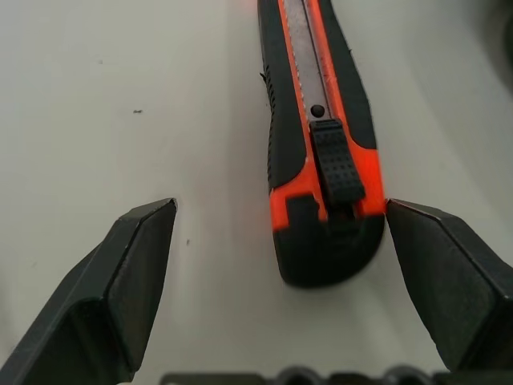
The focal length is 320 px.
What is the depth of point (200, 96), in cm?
12.7
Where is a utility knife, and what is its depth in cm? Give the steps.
Location: (320, 152)
Edges: (268, 145), (374, 135)
Size in pixels = √((374 - 268)² + (145 - 135)²) = 106 px
Actual size ≈ 3.5 cm
Distance = focal length × actual size / size in pixels = 320 × 3.5 / 106 = 10.6 cm
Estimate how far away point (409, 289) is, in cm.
8.5
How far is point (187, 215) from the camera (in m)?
0.112
